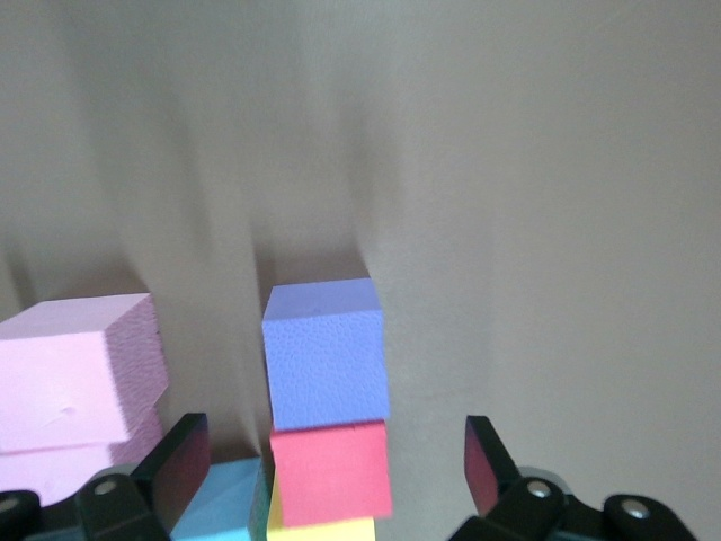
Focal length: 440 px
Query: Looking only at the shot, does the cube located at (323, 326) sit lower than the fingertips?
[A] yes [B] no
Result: B
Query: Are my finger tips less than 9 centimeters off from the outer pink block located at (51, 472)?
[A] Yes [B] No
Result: B
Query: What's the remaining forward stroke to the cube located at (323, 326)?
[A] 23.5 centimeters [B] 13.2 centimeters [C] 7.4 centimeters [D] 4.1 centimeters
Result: D
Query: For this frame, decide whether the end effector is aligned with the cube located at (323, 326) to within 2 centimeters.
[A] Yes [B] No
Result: B
